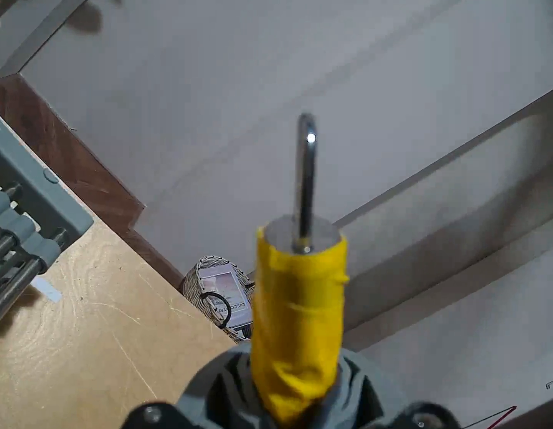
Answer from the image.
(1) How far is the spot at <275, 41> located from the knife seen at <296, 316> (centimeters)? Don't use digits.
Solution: one hundred fifty-four centimetres
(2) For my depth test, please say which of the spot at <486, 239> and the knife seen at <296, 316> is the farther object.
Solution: the spot at <486, 239>
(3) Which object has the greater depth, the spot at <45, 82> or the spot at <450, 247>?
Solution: the spot at <450, 247>
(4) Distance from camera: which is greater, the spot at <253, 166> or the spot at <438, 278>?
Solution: the spot at <438, 278>
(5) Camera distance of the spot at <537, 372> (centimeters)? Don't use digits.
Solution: two hundred forty-nine centimetres
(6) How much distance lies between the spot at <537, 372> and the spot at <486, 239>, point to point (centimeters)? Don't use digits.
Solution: one hundred fifty centimetres
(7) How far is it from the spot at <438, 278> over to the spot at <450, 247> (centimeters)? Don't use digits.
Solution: twenty centimetres
